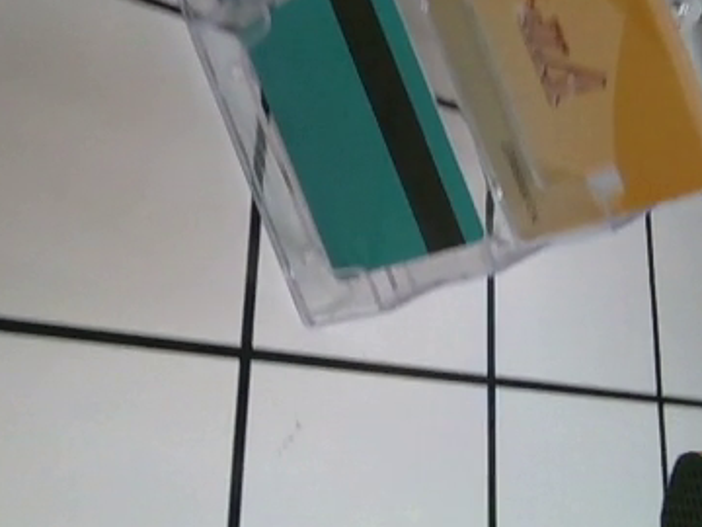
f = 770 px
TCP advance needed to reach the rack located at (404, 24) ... 14 cm
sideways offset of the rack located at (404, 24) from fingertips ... 3 cm to the right
